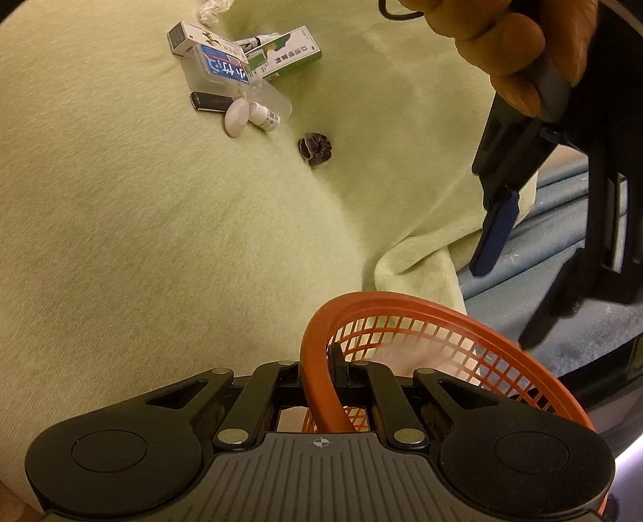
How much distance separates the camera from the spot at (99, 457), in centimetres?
4.4 centimetres

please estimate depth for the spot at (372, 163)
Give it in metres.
0.527 metres

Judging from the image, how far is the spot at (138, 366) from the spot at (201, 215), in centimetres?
14.4 centimetres

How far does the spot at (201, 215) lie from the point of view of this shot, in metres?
0.252 metres

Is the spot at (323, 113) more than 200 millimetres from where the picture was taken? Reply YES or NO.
YES

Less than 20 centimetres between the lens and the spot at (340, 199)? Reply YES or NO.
NO

